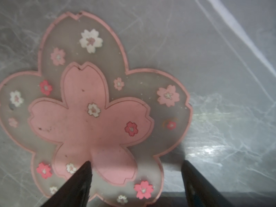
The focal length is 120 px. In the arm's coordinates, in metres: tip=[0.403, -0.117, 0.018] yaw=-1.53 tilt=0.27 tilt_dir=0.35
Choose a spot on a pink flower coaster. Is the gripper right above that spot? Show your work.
Pink flower coaster: at (90, 111)
Where the gripper would land: (136, 163)
Error right in the picture ≈ -0.036 m
Error up in the picture ≈ 0.044 m
Picture right, in the arm's axes = (cos(yaw), sin(yaw)) = (cos(-1.53), sin(-1.53)) = (0.041, -0.999)
Picture up, in the arm's axes = (-sin(yaw), cos(yaw)) = (0.999, 0.041)
Move = error right × picture right + error up × picture up = -0.036 × (0.041, -0.999) + 0.044 × (0.999, 0.041) = (0.042, 0.038) m
New position = tip + move = (0.403, -0.117) + (0.042, 0.038) = (0.445, -0.079) m
Distance to move = √(0.042² + 0.038²) = 0.057 m
Lined up (within 0.02 m)? 0.057 ≥ 0.02, so no
